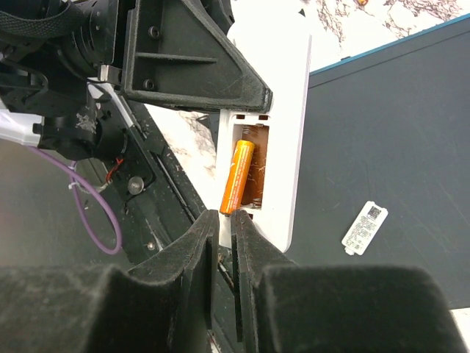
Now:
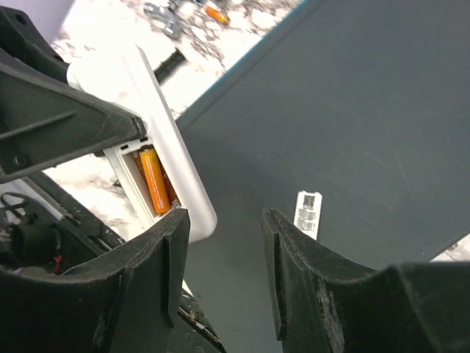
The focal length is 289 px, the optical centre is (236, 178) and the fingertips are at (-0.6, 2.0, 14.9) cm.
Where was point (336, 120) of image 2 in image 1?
[434, 153]
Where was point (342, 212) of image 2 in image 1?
[400, 235]
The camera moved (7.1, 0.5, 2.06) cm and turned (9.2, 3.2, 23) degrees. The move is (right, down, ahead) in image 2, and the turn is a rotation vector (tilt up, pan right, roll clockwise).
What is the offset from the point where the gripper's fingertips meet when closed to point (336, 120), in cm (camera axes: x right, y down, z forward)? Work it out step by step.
In image 1: (434, 153)
Lens distortion: small
With the camera's turn undone = (434, 153) rotated by (-9.2, -3.2, -23) degrees = (393, 130)
Shift in x = 393 - 336 = 57 px
Pixels from centre = 393 - 236 = 157 px
Depth = (focal length · move right - pixels from centre · move ahead) / shift = (289 · 7.1 - 157 · 2.06) / 57 = (2051.9 - 323.42) / 57 = 1728.48 / 57 = 30.3 cm
Right of the camera = (x - centre x) · depth / focal length = (336 - 236) · 30.3 / 289 = 10.5 cm
Down from the camera = (y - centre y) · depth / focal length = (120 - 178) · 30.3 / 289 = -6.1 cm
From the fingertips = (right, down, depth) - fingertips = (10.5, -6.1, 30.3) - (-0.6, 2.0, 14.9) = (11.1, -8.1, 15.4) cm
If I closed now, would that point be between the fingertips? no
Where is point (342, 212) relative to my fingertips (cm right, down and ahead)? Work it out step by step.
In image 1: (400, 235)
Lens distortion: small
With the camera's turn undone = (400, 235) rotated by (-9.2, -3.2, -23) degrees = (402, 215)
Shift in x = 402 - 342 = 60 px
Pixels from centre = 402 - 236 = 166 px
Depth = (focal length · move right - pixels from centre · move ahead) / shift = (289 · 7.1 - 166 · 2.06) / 60 = (2051.9 - 341.96) / 60 = 1709.94 / 60 = 28.5 cm
Right of the camera = (x - centre x) · depth / focal length = (342 - 236) · 28.5 / 289 = 10.5 cm
Down from the camera = (y - centre y) · depth / focal length = (212 - 178) · 28.5 / 289 = 3.4 cm
From the fingertips = (right, down, depth) - fingertips = (10.5, 3.4, 28.5) - (-0.6, 2.0, 14.9) = (11.1, 1.4, 13.6) cm
If I closed now, would that point be between the fingertips? no
